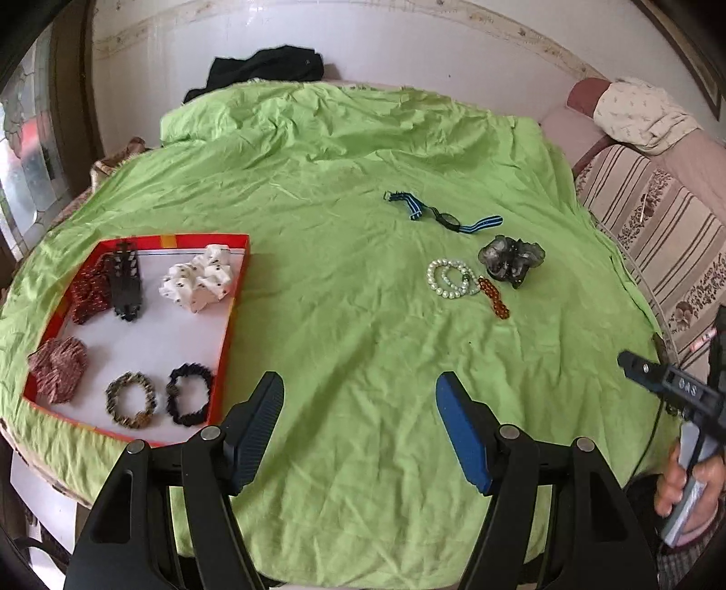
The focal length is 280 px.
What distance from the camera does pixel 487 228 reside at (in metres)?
0.470

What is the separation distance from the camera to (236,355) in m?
0.245

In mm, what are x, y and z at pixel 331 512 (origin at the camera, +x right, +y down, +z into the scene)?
(-23, 160, 168)

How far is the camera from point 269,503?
6.46 inches

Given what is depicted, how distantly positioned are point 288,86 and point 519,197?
619 millimetres

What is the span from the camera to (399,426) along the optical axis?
0.220m

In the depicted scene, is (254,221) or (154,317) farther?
(254,221)

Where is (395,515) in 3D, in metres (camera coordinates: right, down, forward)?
(0.027, 0.166, 0.171)

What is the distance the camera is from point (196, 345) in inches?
9.31

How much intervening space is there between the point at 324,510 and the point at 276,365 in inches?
5.40

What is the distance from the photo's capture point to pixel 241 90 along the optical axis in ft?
1.624

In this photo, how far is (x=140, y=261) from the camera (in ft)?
0.964

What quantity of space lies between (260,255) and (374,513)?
1.041ft

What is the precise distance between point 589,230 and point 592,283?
0.758 ft

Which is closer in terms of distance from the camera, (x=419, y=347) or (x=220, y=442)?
(x=220, y=442)

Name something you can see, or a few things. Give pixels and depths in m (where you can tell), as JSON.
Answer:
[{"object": "red tray", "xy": [236, 291], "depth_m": 0.270}, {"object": "pearl bracelets", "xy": [449, 278]}, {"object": "green bed sheet", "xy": [354, 327], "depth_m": 0.290}]

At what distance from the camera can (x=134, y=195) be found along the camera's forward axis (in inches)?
15.91

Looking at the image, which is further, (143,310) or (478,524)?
(143,310)
